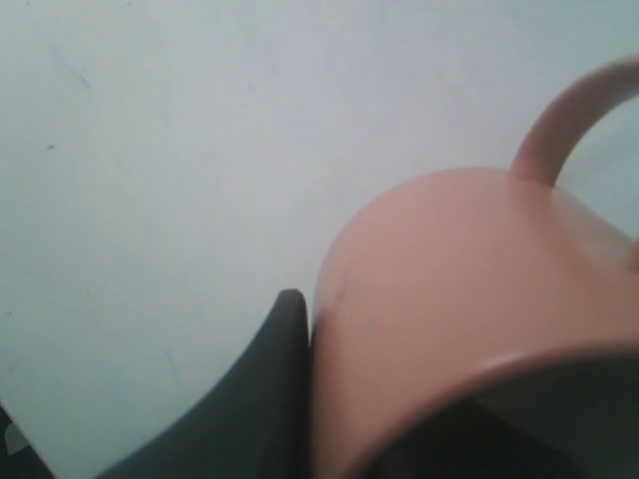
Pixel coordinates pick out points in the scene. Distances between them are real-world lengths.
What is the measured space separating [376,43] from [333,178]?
4.5cm

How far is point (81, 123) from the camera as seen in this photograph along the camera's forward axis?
16.4 centimetres

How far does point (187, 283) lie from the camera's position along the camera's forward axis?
175 mm

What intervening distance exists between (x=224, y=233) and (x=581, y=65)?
129 mm

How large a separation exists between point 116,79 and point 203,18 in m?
0.035

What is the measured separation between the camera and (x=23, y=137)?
6.47 inches

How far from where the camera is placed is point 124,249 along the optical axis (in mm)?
173

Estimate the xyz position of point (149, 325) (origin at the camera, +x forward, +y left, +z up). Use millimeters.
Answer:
(178, 61, -39)

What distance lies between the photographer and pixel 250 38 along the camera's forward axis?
158 mm

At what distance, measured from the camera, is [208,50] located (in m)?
0.159

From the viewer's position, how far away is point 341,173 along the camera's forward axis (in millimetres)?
167

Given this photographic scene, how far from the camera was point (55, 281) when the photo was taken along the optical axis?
0.175 meters

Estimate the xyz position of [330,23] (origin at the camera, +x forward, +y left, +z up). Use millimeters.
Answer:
(156, -4, 61)

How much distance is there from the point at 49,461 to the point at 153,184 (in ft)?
0.376

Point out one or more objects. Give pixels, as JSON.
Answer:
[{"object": "pink mug", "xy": [459, 300]}]
